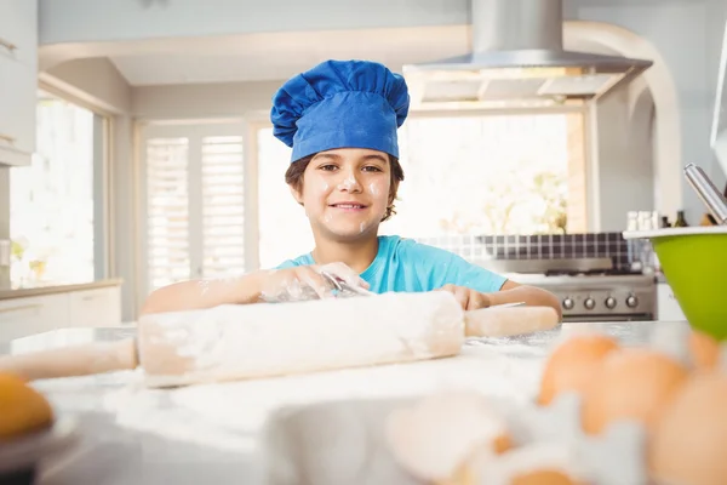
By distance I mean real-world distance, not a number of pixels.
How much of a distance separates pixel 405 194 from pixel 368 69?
4.30 meters

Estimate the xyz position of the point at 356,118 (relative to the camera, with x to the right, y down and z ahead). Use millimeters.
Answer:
(-12, -232, 1176)

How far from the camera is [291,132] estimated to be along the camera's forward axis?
1.37 m

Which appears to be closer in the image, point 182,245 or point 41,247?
point 41,247

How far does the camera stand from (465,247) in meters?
3.31

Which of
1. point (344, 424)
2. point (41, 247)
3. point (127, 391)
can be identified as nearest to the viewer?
point (344, 424)

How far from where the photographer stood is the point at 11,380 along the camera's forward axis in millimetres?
322

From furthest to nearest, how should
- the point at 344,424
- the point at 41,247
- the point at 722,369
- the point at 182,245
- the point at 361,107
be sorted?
1. the point at 182,245
2. the point at 41,247
3. the point at 361,107
4. the point at 344,424
5. the point at 722,369

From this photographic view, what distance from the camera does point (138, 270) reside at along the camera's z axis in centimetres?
461

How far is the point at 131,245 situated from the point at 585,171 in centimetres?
342

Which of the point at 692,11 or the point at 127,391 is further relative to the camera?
the point at 692,11

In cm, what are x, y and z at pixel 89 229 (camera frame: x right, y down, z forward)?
(-189, -9, 433)

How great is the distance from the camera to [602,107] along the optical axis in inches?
172

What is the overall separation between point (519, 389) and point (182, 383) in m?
0.24

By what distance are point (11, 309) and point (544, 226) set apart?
370 centimetres

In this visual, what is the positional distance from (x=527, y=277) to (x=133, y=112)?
3217 mm

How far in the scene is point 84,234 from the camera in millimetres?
4270

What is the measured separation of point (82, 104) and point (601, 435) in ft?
14.5

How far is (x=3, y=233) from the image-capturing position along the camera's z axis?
10.3 feet

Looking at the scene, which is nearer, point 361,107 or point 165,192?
point 361,107

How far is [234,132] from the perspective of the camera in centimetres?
466

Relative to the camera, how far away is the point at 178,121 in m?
4.63

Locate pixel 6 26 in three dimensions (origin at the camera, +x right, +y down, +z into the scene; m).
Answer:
(-1.42, -0.86, 2.51)
